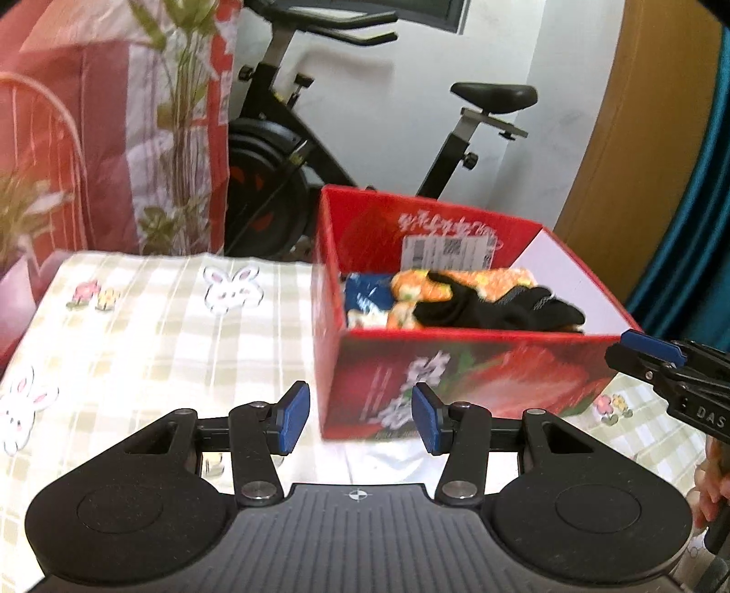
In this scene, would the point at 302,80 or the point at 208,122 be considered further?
the point at 302,80

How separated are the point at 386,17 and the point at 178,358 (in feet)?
2.428

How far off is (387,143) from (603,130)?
0.783 m

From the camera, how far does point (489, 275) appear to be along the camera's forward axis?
36.7 centimetres

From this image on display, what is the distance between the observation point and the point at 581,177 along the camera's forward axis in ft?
2.008

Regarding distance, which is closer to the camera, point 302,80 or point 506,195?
point 302,80

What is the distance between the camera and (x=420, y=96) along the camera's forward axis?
1.024 meters

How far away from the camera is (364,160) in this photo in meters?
1.181

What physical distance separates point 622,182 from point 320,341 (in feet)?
2.449

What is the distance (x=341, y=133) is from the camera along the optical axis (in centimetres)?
112.4

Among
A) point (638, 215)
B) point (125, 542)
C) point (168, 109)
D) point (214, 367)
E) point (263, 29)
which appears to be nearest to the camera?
point (125, 542)

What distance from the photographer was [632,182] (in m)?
0.547

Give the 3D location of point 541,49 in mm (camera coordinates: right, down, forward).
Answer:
(630, -901, 793)

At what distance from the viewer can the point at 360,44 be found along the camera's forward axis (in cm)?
86.4

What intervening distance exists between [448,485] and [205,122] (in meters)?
0.860

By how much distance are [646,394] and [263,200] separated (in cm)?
107.1

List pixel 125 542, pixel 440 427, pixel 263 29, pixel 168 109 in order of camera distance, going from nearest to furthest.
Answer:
pixel 125 542
pixel 440 427
pixel 168 109
pixel 263 29

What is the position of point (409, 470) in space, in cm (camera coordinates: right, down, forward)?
(4.1, 13.5, 26.2)

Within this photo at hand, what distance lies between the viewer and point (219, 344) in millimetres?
326

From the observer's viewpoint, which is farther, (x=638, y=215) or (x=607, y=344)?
(x=638, y=215)

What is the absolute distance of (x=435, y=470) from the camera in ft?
0.869

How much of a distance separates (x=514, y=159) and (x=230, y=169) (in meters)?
0.960

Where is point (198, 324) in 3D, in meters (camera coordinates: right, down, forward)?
(-0.176, 0.016, 0.341)
